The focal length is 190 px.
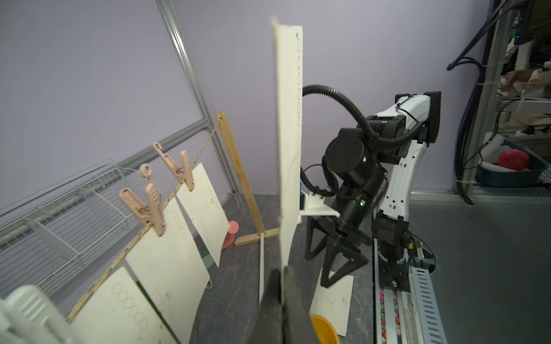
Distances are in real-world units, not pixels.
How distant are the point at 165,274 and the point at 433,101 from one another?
22.14 inches

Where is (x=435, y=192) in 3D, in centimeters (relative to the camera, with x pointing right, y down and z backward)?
(58.6, 7.9, -72.2)

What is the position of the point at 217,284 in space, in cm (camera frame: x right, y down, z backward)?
(-19.4, 34.7, -62.5)

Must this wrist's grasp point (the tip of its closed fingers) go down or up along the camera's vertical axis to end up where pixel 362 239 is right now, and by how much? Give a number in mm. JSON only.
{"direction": "down", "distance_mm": 43}

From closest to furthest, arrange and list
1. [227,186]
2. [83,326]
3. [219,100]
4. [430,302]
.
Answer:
1. [83,326]
2. [430,302]
3. [219,100]
4. [227,186]

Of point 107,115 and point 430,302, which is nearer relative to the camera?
point 430,302

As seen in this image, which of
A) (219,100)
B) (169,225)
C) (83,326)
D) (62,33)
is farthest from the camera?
(219,100)

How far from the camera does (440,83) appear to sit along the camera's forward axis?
22.93 inches

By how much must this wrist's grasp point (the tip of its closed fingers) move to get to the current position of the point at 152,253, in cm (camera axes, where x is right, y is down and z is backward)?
(-13.4, 3.4, -11.2)

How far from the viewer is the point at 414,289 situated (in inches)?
19.09

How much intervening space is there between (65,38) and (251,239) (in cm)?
77.0

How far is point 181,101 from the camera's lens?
81.3cm

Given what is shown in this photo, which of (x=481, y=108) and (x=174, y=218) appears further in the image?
(x=481, y=108)

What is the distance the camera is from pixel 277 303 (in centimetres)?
7.1

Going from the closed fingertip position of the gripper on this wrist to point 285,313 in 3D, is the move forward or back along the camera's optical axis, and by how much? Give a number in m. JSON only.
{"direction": "back", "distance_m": 0.028}

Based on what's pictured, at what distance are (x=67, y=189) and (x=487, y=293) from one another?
105.8 centimetres

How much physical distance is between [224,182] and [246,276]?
0.528 m

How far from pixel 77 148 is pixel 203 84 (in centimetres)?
49.0

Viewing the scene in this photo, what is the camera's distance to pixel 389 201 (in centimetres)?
47.9

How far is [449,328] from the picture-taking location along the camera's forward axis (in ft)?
1.341

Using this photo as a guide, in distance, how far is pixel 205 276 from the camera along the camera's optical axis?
0.973 ft

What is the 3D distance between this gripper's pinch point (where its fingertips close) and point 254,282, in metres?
0.580

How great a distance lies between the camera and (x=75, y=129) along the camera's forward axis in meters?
0.525

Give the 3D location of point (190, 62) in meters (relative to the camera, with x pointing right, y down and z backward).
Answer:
(-0.369, -0.420, -0.812)

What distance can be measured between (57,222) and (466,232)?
1.127 m

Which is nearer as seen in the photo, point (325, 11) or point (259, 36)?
point (325, 11)

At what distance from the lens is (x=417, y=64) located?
580mm
